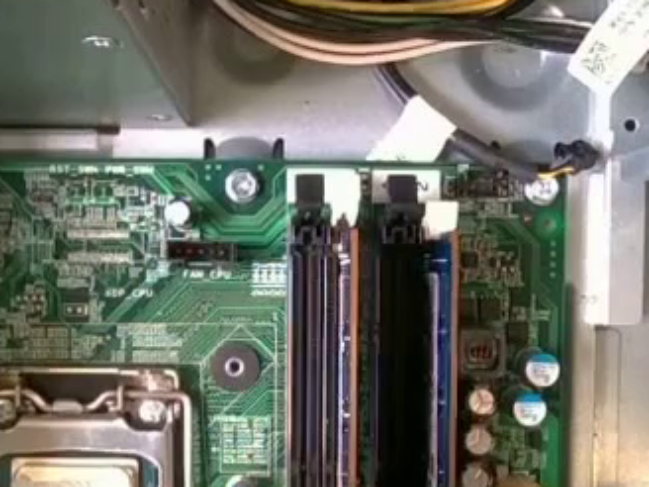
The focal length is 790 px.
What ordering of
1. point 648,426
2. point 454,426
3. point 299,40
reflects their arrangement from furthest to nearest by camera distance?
1. point 648,426
2. point 299,40
3. point 454,426

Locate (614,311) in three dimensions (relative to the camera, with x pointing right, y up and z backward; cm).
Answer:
(7.2, -1.7, -19.8)

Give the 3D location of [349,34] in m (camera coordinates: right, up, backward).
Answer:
(0.006, 0.049, -0.188)

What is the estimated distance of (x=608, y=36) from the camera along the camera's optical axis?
16.9 cm

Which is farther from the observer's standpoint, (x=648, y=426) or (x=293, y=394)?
(x=648, y=426)

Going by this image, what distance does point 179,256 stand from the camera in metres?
0.185

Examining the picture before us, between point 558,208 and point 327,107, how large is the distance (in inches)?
2.44

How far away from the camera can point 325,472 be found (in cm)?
17.7

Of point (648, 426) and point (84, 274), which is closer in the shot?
point (84, 274)

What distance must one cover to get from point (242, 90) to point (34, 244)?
0.064 meters

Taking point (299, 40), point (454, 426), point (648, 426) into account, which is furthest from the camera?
point (648, 426)

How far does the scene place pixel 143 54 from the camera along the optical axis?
12.9 cm

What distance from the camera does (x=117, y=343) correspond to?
0.184 m

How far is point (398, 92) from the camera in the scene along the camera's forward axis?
0.196 metres

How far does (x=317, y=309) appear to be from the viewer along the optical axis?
0.178 meters

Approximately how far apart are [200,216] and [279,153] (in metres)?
0.026

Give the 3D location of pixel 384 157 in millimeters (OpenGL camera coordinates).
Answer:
(15, 21, -195)

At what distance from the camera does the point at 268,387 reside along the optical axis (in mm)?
186

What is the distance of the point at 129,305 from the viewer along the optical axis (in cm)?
18.5

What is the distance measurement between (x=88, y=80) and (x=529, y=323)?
0.116 m

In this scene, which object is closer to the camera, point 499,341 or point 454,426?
point 454,426

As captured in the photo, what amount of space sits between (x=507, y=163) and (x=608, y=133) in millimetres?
30

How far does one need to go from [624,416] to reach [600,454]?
1.2 centimetres
